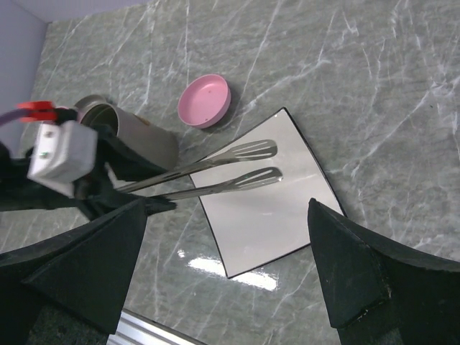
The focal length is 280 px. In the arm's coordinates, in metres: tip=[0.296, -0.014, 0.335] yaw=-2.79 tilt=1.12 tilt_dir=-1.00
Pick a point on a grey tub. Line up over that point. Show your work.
Grey tub: at (140, 136)
Where the gripper would land: (323, 220)
Gap right in the image ≈ -0.278 m
Gap up in the image ≈ 0.143 m
Image right, in the arm's axes = (cos(yaw), sin(yaw)) = (cos(-2.79), sin(-2.79)) = (-0.939, -0.344)
Image up, in the arm's axes = (-sin(yaw), cos(yaw)) = (0.344, -0.939)
Move = gap right · image right + gap up · image up = -0.278 · (-0.939, -0.344) + 0.143 · (0.344, -0.939) = (0.310, -0.039) m
Goal = tip + move = (0.296, -0.014) + (0.310, -0.039) = (0.606, -0.053) m
Length of the move = √(0.310² + (-0.039)²) = 0.312 m
Lined up before the move (within 0.02 m)? 0.312 ≥ 0.02, so no
